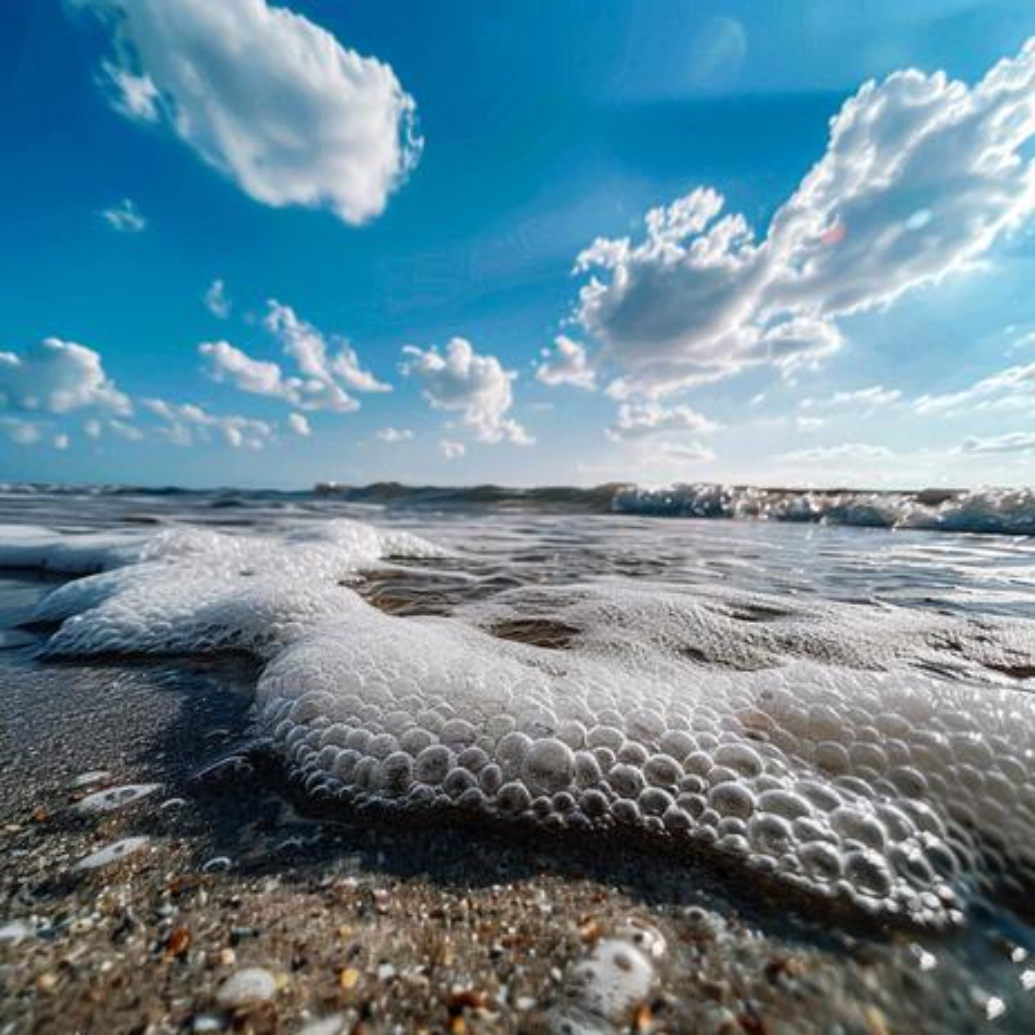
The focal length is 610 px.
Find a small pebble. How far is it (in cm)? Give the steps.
Position in the image: (117, 797)
Edges: (76, 808), (159, 786)
Size in pixels = √((159 - 76)² + (808 - 786)²) = 86 px
Real size ≈ 2.2 cm
Distance from the camera = focal length × real size / size in pixels = 610 × 2.2 / 86 = 15.6 cm
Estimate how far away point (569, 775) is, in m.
0.171
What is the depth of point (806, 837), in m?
0.150
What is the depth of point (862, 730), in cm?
18.7
